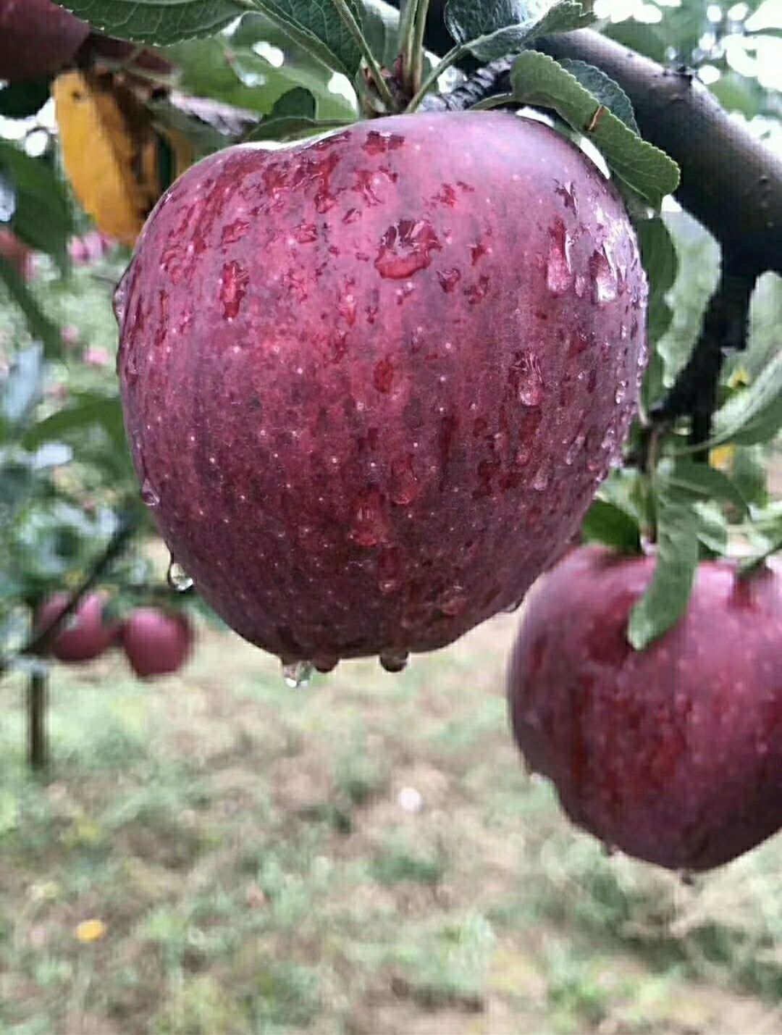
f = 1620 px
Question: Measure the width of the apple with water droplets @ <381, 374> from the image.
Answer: Approx. 81 millimetres

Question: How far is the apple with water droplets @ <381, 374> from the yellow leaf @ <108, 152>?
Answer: Approx. 148 millimetres

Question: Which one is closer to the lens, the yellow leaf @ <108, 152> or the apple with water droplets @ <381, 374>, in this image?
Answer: The apple with water droplets

